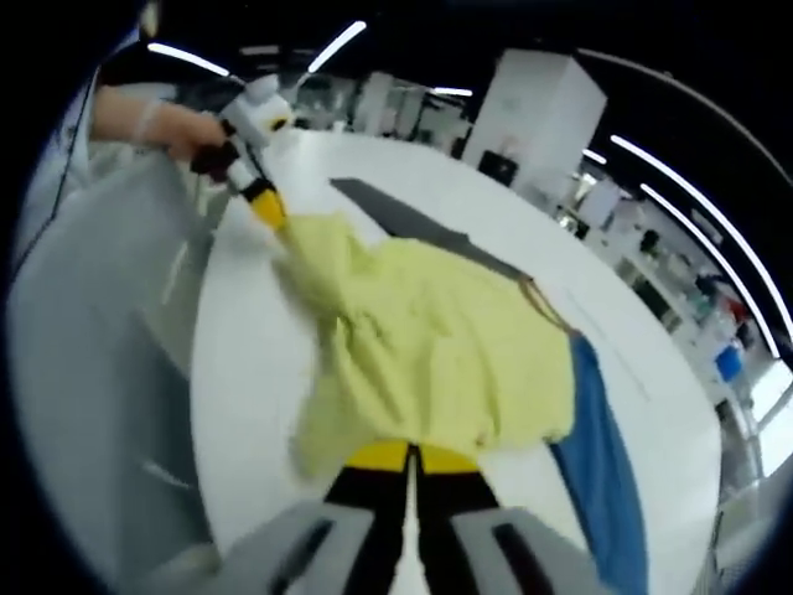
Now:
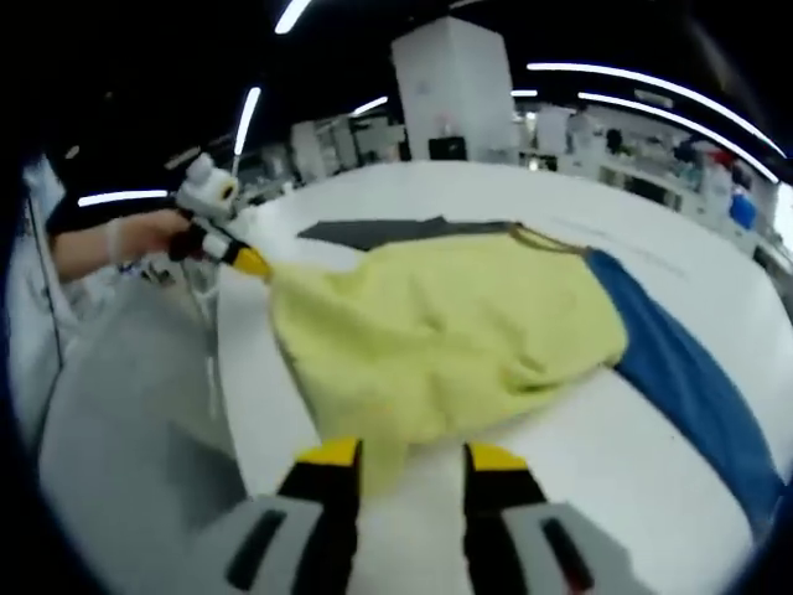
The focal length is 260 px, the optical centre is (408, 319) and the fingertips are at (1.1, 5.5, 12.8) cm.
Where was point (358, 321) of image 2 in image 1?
[359, 306]
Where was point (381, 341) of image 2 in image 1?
[374, 335]
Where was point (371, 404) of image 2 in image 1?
[344, 388]
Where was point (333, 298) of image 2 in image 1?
[343, 269]
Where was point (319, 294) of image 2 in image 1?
[330, 257]
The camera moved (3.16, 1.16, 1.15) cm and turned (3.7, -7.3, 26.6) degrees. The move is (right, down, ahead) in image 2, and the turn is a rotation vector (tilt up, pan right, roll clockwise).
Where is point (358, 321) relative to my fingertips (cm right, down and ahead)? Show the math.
Match in image 1: (359, 306)
Lens distortion: small
Corrected for the turn = (359, 306) rotated by (-3.7, 7.3, -26.6) degrees = (395, 338)
Shift in x = 395 - 358 = 37 px
Pixels from centre = 395 - 408 = -13 px
Depth = (focal length * move right - pixels from centre * move ahead) / shift = (260 * 3.16 - (-13) * 1.15) / 37 = (821.6 - (-14.95)) / 37 = 836.55 / 37 = 22.6 cm
Right of the camera = (x - centre x) * depth / focal length = (358 - 408) * 22.6 / 260 = -4.3 cm
Down from the camera = (y - centre y) * depth / focal length = (321 - 319) * 22.6 / 260 = 0.2 cm
Offset = (right, down, depth) - fingertips = (-4.3, 0.2, 22.6) - (1.1, 5.5, 12.8) = (-5.4, -5.3, 9.8) cm
If I closed now, would that point be between the fingertips? no
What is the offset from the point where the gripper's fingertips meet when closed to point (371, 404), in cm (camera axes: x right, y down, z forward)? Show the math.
Match in image 1: (344, 388)
Lens distortion: small
Corrected for the turn = (344, 388) rotated by (-3.7, 7.3, -26.6) degrees = (418, 419)
Shift in x = 418 - 371 = 47 px
Pixels from centre = 418 - 408 = 10 px
Depth = (focal length * move right - pixels from centre * move ahead) / shift = (260 * 3.16 - 10 * 1.15) / 47 = (821.6 - 11.5) / 47 = 810.1 / 47 = 17.2 cm
Right of the camera ~ -2.6 cm
Down from the camera ~ 5.9 cm
Offset = (right, down, depth) - fingertips = (-2.6, 5.9, 17.2) - (1.1, 5.5, 12.8) = (-3.7, 0.4, 4.4) cm
If I closed now, would that point be between the fingertips? no
